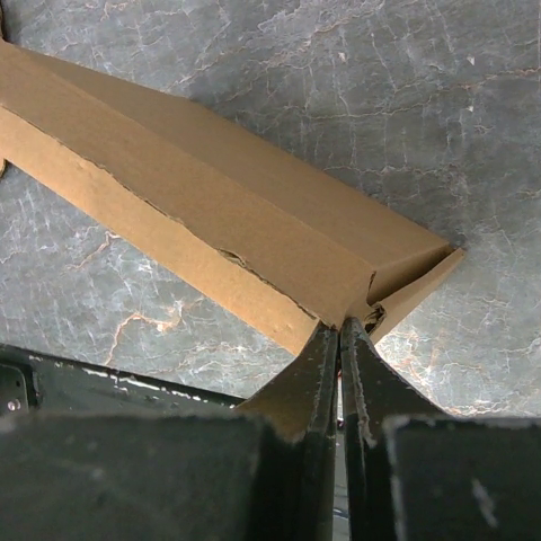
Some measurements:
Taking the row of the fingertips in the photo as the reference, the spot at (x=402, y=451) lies below it.
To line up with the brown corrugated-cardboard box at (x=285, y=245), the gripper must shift left.
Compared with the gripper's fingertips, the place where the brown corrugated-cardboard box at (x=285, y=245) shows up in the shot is higher.
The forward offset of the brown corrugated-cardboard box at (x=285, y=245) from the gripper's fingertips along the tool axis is 22 millimeters.
